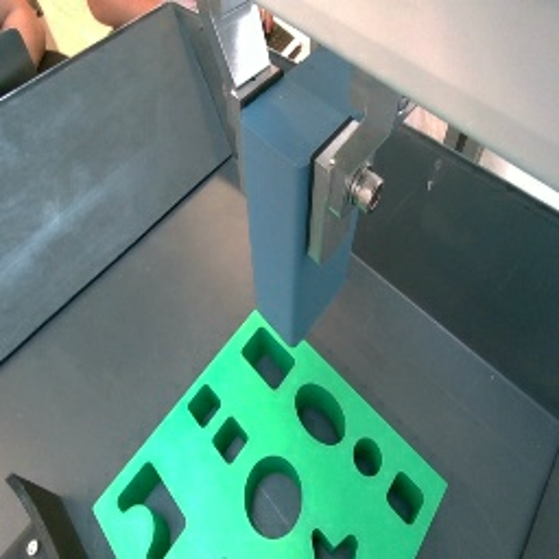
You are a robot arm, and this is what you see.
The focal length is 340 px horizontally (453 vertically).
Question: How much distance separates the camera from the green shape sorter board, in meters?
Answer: 0.345 m or so.

